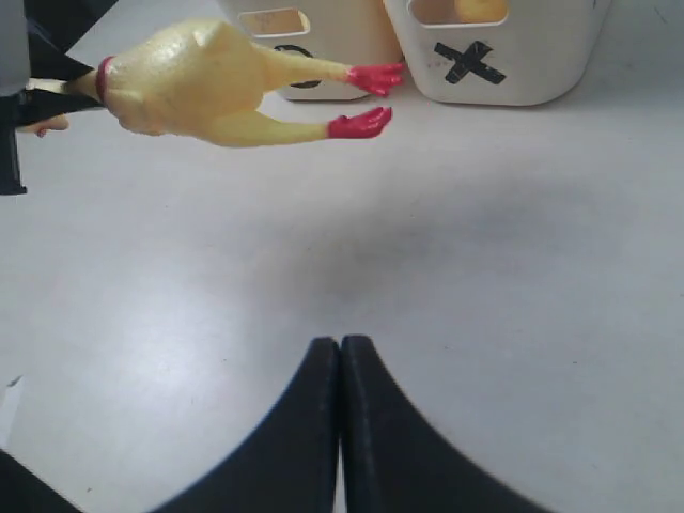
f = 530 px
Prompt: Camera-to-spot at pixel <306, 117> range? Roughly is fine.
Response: 23 inches

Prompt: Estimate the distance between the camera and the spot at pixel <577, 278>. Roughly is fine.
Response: 14 inches

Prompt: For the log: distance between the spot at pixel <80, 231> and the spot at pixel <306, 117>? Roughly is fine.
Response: 11 inches

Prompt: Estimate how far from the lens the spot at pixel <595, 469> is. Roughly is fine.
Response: 12 inches

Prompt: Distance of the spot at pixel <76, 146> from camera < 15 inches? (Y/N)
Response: N

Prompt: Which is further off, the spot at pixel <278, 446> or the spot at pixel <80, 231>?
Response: the spot at pixel <80, 231>

